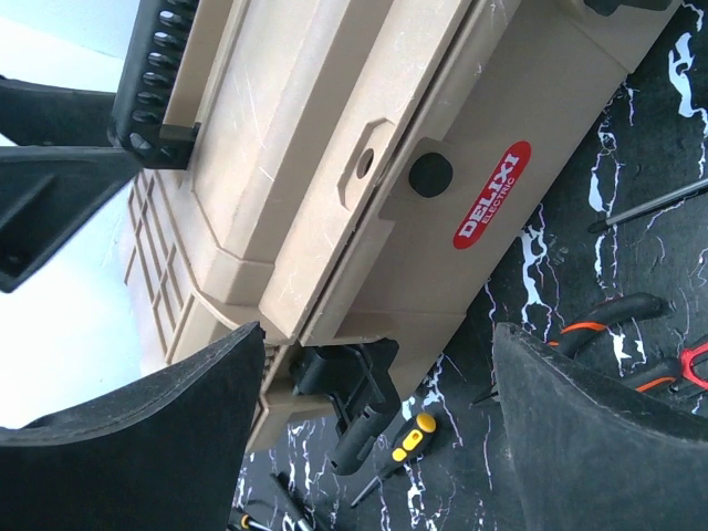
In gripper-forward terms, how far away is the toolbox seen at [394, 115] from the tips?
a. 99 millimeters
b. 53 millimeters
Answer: a
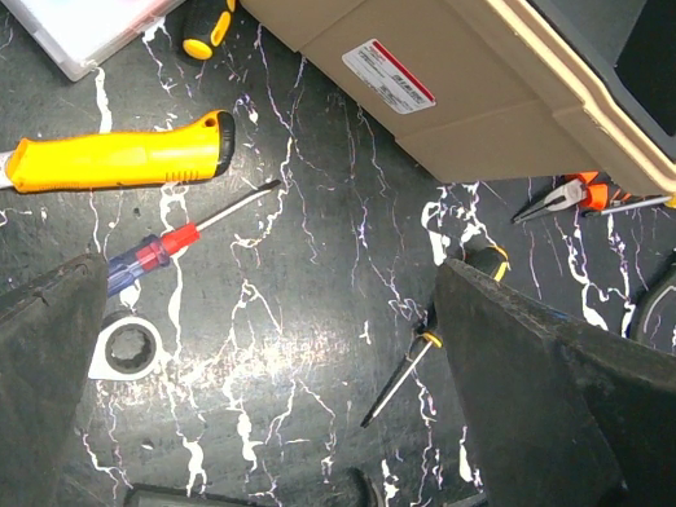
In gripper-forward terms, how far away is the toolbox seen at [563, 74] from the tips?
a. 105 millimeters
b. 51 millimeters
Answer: a
